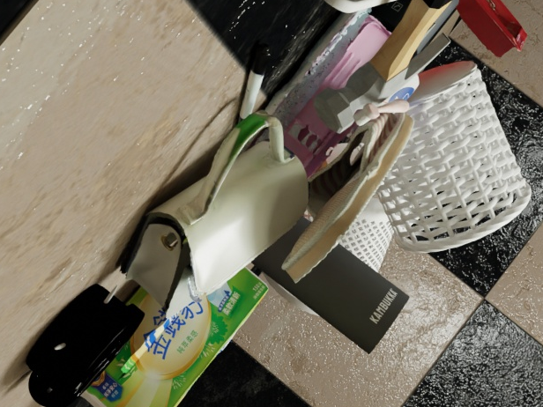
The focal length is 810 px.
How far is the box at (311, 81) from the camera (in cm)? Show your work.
Edge pixels: (386, 27), (286, 148)
Physical size ≈ 15.4 cm
Apparent size = √((386 - 286)² + (148 - 27)²) = 157 px
Depth = focal length · physical size / apparent size = 810 · 15.4 / 157 = 79.5 cm
